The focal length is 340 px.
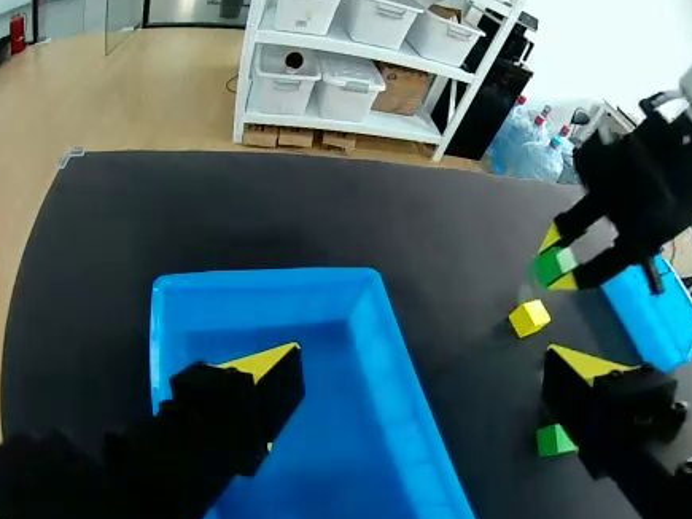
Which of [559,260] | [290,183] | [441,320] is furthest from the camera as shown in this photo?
[290,183]

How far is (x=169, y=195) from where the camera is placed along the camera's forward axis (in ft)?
1.11

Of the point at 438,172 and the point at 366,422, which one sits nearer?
the point at 366,422

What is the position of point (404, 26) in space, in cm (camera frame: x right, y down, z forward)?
(19.9, -97.8, 115.1)

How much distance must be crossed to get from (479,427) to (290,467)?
17.0cm

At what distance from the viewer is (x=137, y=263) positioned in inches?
11.24

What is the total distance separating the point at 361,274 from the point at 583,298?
35.7 centimetres

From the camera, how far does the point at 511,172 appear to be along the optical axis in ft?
5.41

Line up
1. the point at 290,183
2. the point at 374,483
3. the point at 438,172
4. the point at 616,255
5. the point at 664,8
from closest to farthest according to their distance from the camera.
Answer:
the point at 616,255 → the point at 374,483 → the point at 290,183 → the point at 438,172 → the point at 664,8

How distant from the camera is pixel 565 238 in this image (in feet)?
0.85

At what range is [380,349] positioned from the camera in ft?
0.81

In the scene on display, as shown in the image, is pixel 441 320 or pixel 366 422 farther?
pixel 441 320

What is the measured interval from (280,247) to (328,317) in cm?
9.2

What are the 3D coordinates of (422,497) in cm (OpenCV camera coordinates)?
(4.4, 18.0, 20.0)

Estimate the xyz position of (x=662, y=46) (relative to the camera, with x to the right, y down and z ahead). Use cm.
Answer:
(264.5, -185.4, 144.9)

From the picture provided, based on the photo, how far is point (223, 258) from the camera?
1.032 ft

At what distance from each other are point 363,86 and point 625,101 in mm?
2564

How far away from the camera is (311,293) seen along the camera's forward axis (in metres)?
0.26

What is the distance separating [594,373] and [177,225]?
1.171ft

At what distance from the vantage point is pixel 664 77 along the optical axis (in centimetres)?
169.3

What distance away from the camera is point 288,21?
107.8 centimetres

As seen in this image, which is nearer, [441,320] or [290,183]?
[441,320]

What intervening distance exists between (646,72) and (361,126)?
2713mm
